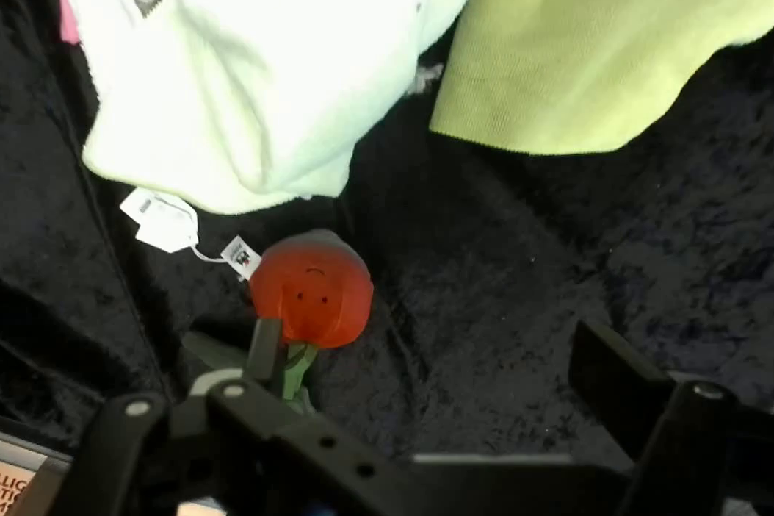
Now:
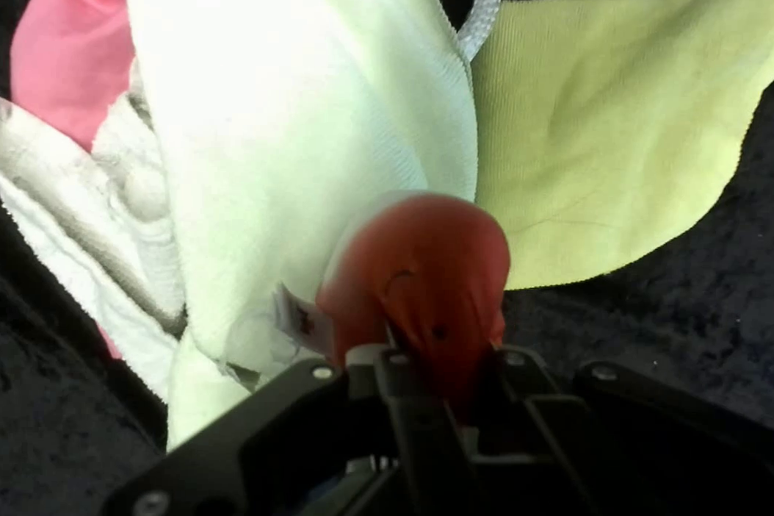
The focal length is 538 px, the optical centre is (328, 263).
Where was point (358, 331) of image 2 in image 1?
moved
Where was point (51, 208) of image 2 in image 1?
out of view
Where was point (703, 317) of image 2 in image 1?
[586, 237]
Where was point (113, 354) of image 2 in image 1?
[65, 36]
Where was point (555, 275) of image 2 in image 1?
[492, 135]
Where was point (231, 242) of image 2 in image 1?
out of view
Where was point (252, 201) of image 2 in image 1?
out of view
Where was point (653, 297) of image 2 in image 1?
[556, 201]
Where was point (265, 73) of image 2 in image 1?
out of view
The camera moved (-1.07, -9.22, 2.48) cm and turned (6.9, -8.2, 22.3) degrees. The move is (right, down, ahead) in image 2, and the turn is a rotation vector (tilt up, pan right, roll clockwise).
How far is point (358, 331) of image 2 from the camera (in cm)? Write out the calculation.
Match in image 1: it moved, so can't triangulate
Depth ≈ 14.7 cm
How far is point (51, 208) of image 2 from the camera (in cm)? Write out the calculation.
Match in image 1: out of view, so can't triangulate
Depth ≈ 25.7 cm
